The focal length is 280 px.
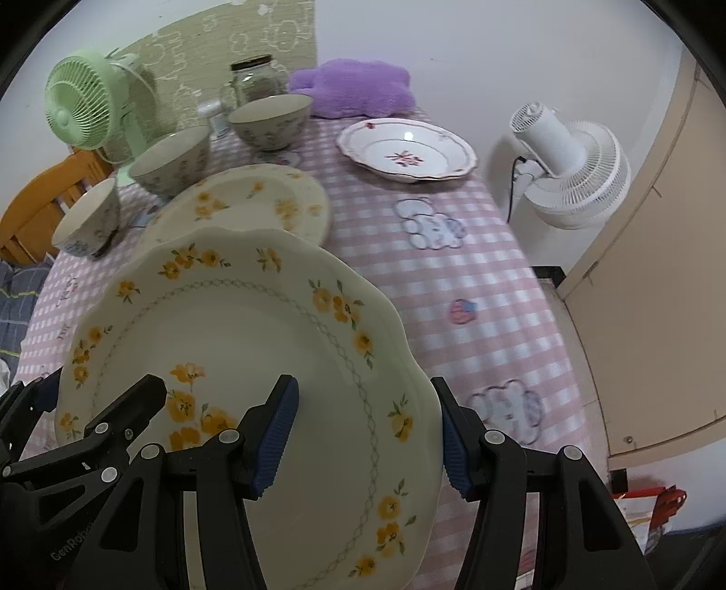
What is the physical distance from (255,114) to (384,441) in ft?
1.472

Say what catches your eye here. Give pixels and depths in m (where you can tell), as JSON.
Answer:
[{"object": "beige door", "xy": [658, 272]}, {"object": "white fan", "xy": [572, 168], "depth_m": 0.384}]

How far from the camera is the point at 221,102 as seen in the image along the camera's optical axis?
340mm

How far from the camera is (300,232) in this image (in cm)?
21.3

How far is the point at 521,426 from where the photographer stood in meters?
0.165

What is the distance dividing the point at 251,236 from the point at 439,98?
58.2 centimetres

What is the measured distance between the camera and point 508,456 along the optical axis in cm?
6.4

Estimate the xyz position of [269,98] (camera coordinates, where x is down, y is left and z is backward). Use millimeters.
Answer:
(-332, 142, -327)

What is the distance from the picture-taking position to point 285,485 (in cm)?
10.4

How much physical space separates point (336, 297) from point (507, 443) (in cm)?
8.7

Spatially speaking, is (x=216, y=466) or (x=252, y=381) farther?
(x=252, y=381)

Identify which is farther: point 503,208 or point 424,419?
point 503,208

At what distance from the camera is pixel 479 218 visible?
0.273 metres

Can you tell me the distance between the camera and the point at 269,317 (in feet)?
0.435

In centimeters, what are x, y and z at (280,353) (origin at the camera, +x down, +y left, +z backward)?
(2.0, 3.8, -12.8)

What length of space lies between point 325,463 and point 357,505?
23mm

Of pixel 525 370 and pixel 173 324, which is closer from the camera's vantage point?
pixel 173 324

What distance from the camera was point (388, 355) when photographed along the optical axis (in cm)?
10.7
